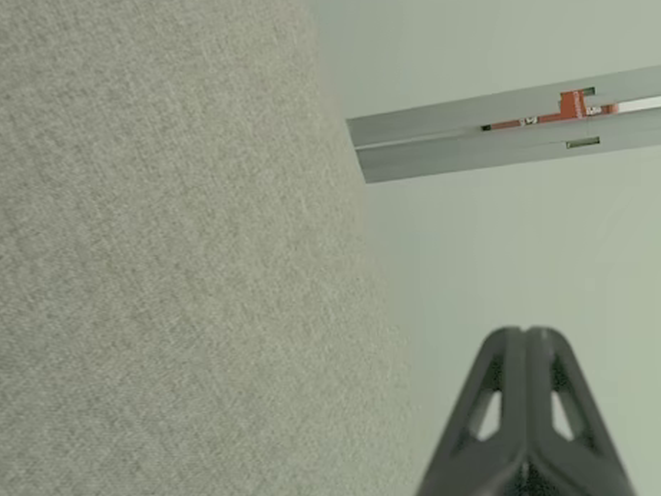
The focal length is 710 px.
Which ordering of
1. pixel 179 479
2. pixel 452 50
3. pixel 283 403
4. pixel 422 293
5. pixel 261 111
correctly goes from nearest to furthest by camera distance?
pixel 179 479 → pixel 283 403 → pixel 261 111 → pixel 452 50 → pixel 422 293

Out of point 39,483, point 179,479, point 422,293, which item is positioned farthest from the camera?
point 422,293

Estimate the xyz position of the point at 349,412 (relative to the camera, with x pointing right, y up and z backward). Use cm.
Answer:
(0.9, -8.0, -34.5)

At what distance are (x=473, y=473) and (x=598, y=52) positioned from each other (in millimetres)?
681

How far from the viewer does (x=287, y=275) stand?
1.016 feet

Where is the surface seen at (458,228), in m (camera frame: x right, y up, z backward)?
(0.146, 0.024, -0.797)

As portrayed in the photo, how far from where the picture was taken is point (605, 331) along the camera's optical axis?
787mm

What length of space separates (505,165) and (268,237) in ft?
1.645

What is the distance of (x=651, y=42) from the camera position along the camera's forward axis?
2.114ft

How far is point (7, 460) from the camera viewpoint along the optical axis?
0.182 meters

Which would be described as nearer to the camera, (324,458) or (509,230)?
(324,458)

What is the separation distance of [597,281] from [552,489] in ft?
2.460

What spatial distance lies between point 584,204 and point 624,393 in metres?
0.263

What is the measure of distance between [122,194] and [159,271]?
0.086 feet

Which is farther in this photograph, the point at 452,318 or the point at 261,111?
the point at 452,318

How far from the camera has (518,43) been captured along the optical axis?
0.691 m

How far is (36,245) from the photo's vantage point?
0.199 m

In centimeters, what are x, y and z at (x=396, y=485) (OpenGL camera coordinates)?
(3.6, -13.2, -38.3)

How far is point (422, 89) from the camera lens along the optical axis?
743 mm

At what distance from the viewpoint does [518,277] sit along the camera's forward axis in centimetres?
79.8

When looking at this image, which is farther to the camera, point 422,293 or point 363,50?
point 422,293

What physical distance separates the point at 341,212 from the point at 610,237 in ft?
1.541

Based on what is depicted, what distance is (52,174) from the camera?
0.207m
